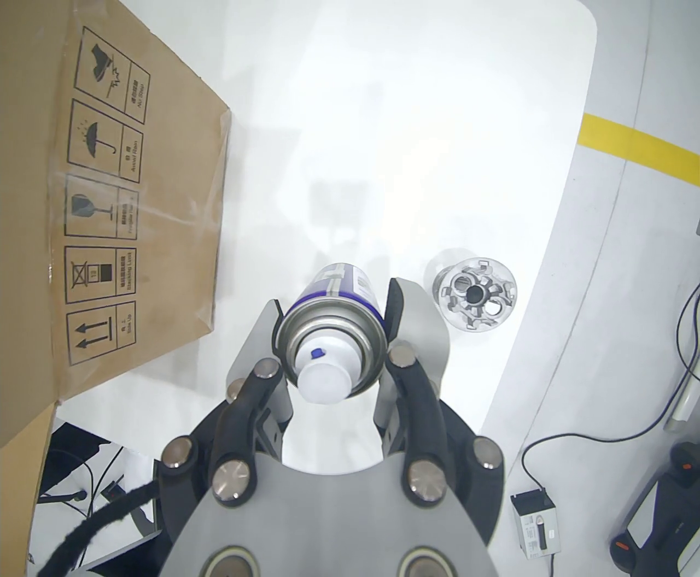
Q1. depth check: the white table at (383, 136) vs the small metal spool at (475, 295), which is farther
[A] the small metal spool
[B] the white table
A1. B

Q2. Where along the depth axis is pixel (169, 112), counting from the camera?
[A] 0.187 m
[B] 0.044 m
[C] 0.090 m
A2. A

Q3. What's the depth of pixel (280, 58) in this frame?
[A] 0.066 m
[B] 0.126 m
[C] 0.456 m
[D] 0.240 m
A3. D

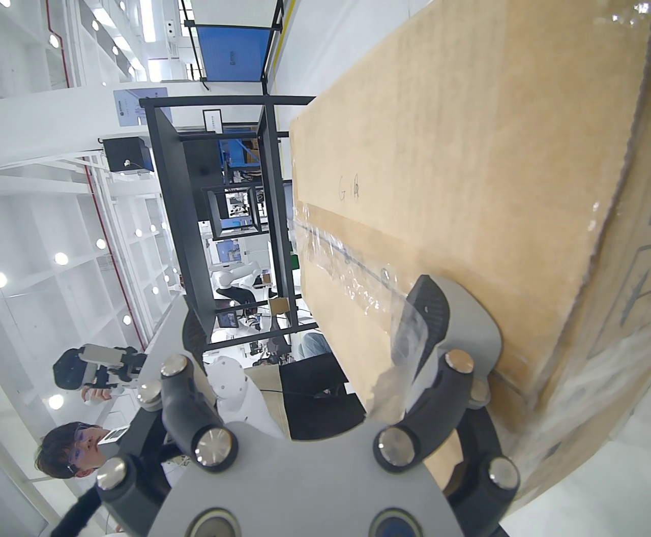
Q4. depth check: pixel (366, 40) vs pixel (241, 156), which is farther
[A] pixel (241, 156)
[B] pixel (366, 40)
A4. A

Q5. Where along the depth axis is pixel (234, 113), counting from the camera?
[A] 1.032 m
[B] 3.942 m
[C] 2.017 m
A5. B

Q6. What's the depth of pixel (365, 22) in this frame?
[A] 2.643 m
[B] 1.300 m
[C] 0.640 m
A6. B

